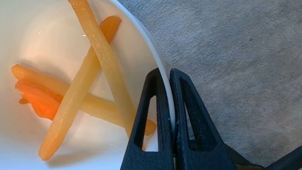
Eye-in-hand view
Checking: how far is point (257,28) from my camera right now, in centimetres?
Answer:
About 72.2 cm
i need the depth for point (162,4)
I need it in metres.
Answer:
About 0.716 m
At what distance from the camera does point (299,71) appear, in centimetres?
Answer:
About 73.9 cm
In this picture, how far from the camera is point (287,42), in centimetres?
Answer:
About 72.4 cm
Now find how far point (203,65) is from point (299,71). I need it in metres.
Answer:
About 0.289 m
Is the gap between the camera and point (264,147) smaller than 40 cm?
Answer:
No
